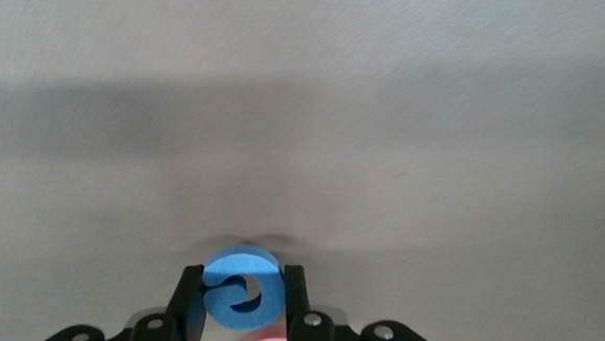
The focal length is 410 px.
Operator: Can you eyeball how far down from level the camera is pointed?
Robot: Approx. 75°
